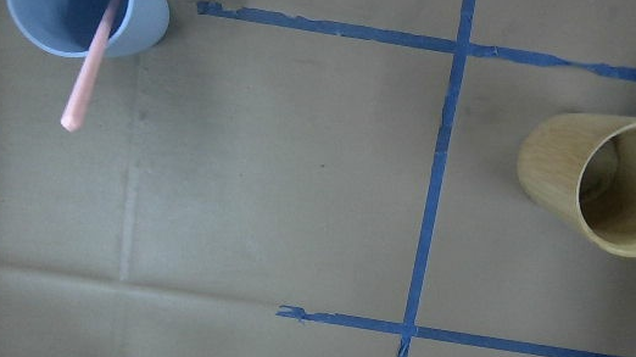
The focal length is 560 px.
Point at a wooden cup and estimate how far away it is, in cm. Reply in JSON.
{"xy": [628, 180], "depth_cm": 42.1}
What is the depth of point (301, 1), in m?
0.435
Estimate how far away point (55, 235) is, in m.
0.472
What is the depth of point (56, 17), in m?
0.383
